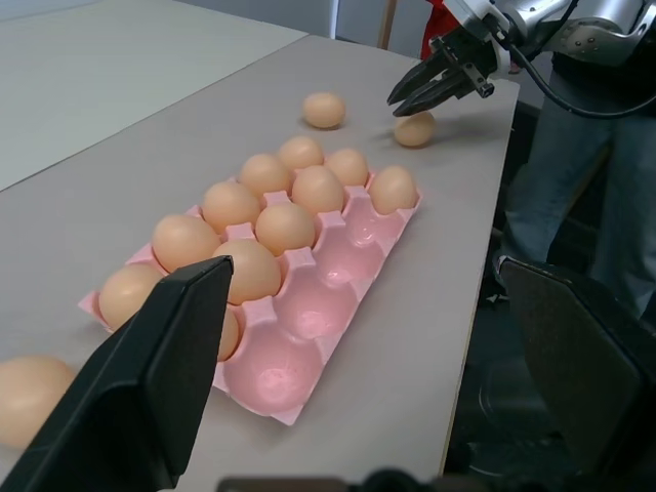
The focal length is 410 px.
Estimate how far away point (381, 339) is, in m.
0.24
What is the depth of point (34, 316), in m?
0.23
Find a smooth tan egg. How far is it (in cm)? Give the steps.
Pixel: (256, 277)
Opposite edges: (239, 239), (258, 298)
Apparent size = sqrt((258 - 239)^2 + (298 - 239)^2) = 62 px
Real size: about 3.6 cm
Distance from the camera = focal length * real size / apparent size = 410 * 3.6 / 62 = 23.8 cm
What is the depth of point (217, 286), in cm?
9.4
